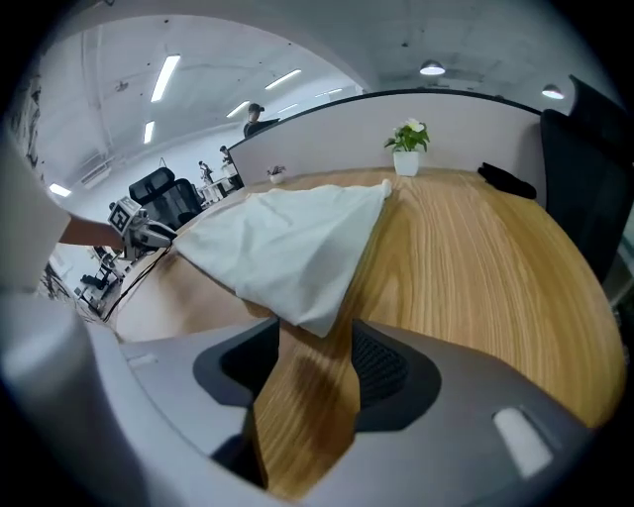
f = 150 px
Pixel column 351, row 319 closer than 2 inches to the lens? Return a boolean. False
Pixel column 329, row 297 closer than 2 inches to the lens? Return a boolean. False
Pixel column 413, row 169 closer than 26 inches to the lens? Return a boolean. True
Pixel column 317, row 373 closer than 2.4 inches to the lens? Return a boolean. False
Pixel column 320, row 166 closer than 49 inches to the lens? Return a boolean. True
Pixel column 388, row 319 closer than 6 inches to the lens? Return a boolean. True
